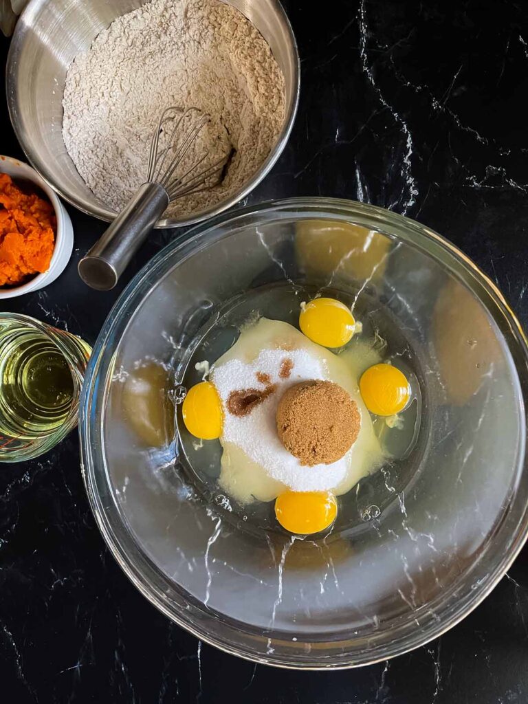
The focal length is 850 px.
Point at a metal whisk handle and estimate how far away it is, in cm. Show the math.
Pixel: (122, 238)
Edge pixels: (89, 284), (162, 185)
Size in pixels = sqrt((162 - 89)^2 + (284 - 185)^2) = 123 px
True size: about 7.3 cm
Distance = focal length * true size / size in pixels = 850 * 7.3 / 123 = 50.4 cm
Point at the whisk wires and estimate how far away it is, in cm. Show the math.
Pixel: (177, 155)
Edge pixels: (177, 108), (181, 196)
Size in pixels = sqrt((181 - 177)^2 + (196 - 108)^2) = 88 px
True size: about 6.0 cm
Distance = focal length * true size / size in pixels = 850 * 6.0 / 88 = 58.0 cm
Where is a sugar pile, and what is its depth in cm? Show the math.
Pixel: (264, 416)
Edge pixels: (250, 361), (306, 490)
Size in pixels = sqrt((306 - 250)^2 + (490 - 361)^2) = 141 px
True size: about 9.9 cm
Distance = focal length * true size / size in pixels = 850 * 9.9 / 141 = 59.7 cm
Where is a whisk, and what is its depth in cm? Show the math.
Pixel: (152, 196)
Edge pixels: (92, 287), (206, 115)
Size in pixels = sqrt((206 - 92)^2 + (287 - 115)^2) = 206 px
True size: about 12.7 cm
Distance = focal length * true size / size in pixels = 850 * 12.7 / 206 = 52.4 cm
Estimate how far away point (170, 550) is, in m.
0.597
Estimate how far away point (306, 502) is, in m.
0.599
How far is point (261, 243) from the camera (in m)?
0.599
